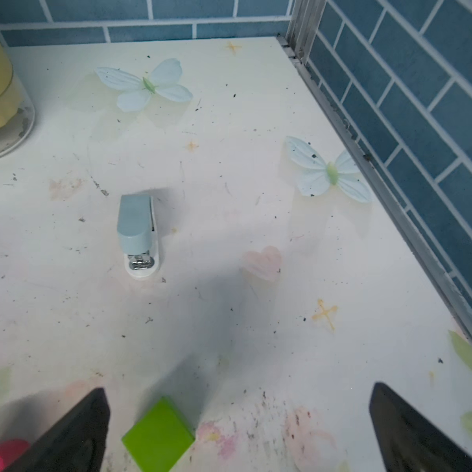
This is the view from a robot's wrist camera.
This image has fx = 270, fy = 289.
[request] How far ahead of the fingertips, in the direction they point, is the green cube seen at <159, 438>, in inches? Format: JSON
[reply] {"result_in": 1.1}
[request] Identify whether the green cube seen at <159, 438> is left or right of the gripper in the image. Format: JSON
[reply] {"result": "left"}
